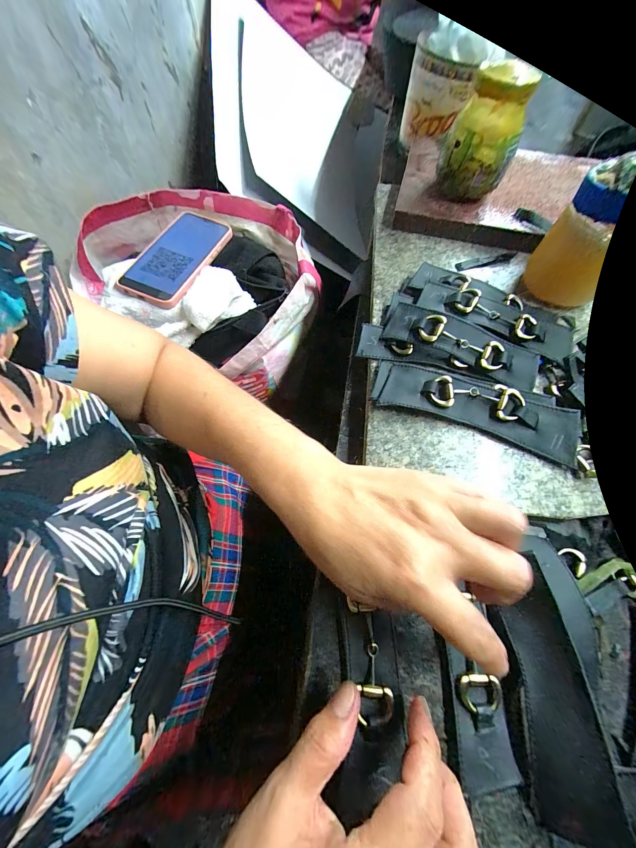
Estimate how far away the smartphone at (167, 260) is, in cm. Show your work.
Edges: (212, 219), (141, 298)
True size parallel to the image plane ≈ 14.0 cm
Apparent size = √((212 − 141)² + (298 − 219)²) = 106 px
Focal length ≈ 290 px
Distance = focal length × true size ÷ apparent size = 290 × 14.0 ÷ 106 = 38.3 cm
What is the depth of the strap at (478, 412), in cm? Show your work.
Edges: (377, 372), (581, 440)
True size parallel to the image plane ≈ 17.3 cm
Apparent size = √((581 − 377)² + (440 − 372)²) = 215 px
Distance = focal length × true size ÷ apparent size = 290 × 17.3 ÷ 215 = 23.3 cm
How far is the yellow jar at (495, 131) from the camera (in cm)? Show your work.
Edges: (522, 60), (452, 201)
True size parallel to the image plane ≈ 16.0 cm
Apparent size = √((522 − 452)² + (201 − 60)²) = 157 px
Distance = focal length × true size ÷ apparent size = 290 × 16.0 ÷ 157 = 29.6 cm
